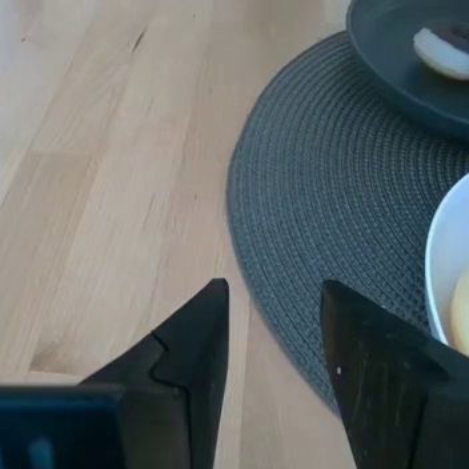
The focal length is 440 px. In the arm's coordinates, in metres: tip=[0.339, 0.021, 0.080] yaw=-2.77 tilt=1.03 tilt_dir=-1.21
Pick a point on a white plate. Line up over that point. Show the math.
White plate: at (441, 253)
Spot straight below the gripper: (256, 415)
Gap right in the image ~ 0.090 m
Gap up in the image ~ 0.070 m
Image right, in the arm's axes = (cos(yaw), sin(yaw)) = (cos(-2.77), sin(-2.77)) = (-0.932, -0.363)
Image up, in the arm's axes = (-sin(yaw), cos(yaw)) = (0.363, -0.932)
Move = gap right * image right + gap up * image up = 0.090 * (-0.932, -0.363) + 0.070 * (0.363, -0.932) = (-0.058, -0.098) m
New position = tip + move = (0.339, 0.021) + (-0.058, -0.098) = (0.281, -0.077) m
Distance to move = sqrt((-0.058)**2 + (-0.098)**2) = 0.114 m
Lined up before moving (within 0.02 m)? 0.114 >= 0.02, so no
